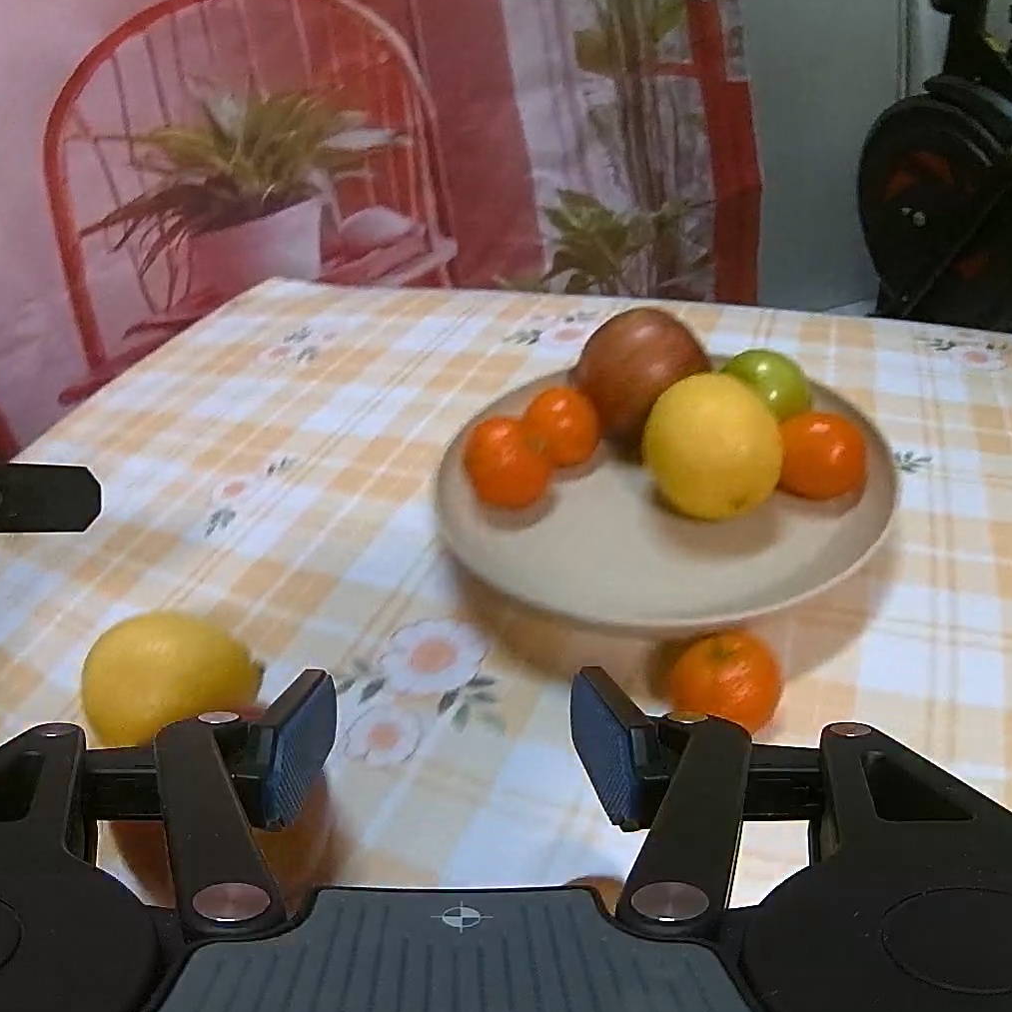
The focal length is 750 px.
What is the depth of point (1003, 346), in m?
0.371
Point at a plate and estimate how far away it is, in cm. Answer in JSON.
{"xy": [594, 556], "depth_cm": 29.2}
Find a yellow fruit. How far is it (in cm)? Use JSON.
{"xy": [711, 444], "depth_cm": 26.5}
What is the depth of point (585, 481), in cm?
33.1
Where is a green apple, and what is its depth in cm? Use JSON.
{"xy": [766, 371], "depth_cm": 30.2}
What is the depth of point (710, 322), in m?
0.457
